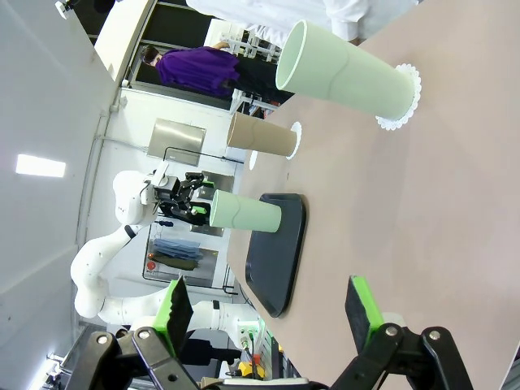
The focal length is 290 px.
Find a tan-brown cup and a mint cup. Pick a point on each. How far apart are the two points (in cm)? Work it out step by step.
Tan-brown cup: pixel (249, 133), depth ~ 64.9 cm
Mint cup: pixel (322, 67), depth ~ 27.6 cm
Difference in the image plane ~ 9.1 cm
Depth difference = 64.9 - 27.6 = 37.3 cm
Straight-line distance = sqrt(difference in the image plane**2 + depth difference**2) = sqrt(9.1**2 + 37.3**2) = 38.4 cm
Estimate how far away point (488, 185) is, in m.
0.20
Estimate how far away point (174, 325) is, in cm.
11.0
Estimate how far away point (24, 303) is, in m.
2.31
